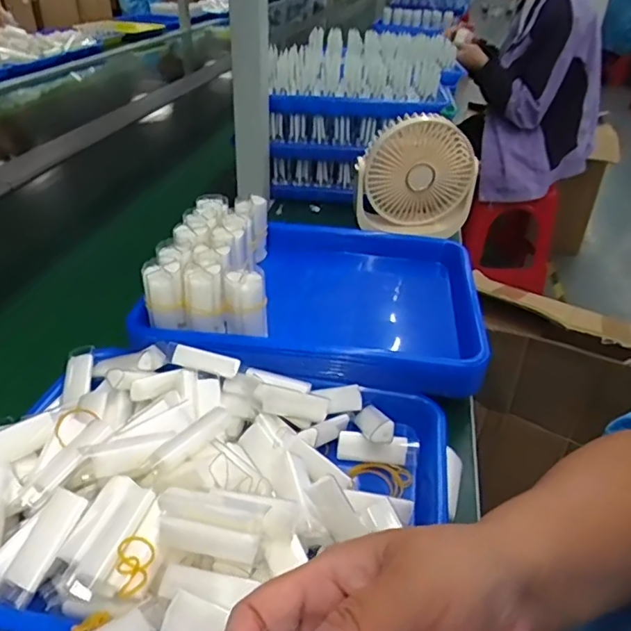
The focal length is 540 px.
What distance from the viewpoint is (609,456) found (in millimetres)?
322

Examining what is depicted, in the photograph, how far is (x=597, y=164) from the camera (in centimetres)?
209.6

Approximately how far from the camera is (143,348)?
1.564 feet

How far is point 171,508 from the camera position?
1.015 feet

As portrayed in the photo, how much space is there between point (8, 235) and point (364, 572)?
7.867 ft

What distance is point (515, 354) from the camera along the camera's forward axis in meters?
0.713

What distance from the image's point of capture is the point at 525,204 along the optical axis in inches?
72.21

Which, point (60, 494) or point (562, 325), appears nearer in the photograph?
point (60, 494)

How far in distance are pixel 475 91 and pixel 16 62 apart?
4.544 ft

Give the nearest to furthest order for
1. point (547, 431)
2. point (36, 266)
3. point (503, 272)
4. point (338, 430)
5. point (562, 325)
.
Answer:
point (338, 430) → point (547, 431) → point (562, 325) → point (503, 272) → point (36, 266)

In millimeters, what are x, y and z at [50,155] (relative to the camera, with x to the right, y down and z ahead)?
(-1086, -656, 2192)

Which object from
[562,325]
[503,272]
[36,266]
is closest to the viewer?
[562,325]

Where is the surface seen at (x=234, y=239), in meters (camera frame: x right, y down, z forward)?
(-0.079, -0.074, 0.521)

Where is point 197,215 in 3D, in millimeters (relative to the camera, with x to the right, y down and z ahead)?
(-124, -105, 562)

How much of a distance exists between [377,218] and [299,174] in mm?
189

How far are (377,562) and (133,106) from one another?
8.297 feet

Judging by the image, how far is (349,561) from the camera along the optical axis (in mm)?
213

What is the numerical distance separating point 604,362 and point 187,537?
21.66 inches

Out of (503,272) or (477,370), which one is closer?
(477,370)

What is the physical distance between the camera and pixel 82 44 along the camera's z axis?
6.119 ft

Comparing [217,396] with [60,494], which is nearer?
[60,494]

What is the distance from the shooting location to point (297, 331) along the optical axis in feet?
2.172

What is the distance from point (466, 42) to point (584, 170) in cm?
84.5
